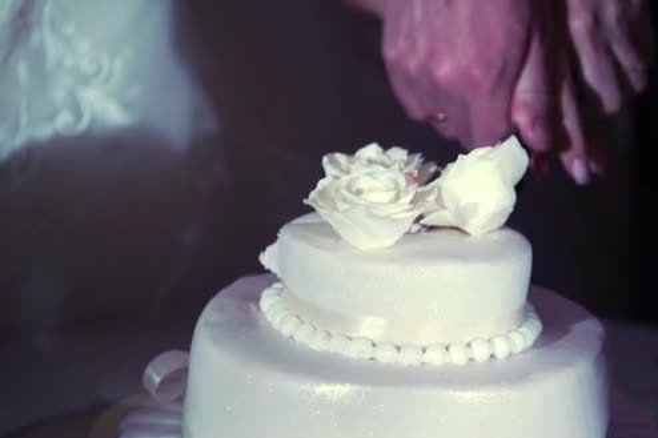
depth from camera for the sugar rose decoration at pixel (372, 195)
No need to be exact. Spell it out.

ninety-one centimetres

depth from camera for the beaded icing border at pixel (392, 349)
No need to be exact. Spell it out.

ninety centimetres

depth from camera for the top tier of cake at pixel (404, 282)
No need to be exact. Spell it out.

ninety centimetres

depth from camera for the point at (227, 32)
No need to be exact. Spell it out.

one hundred thirty-four centimetres

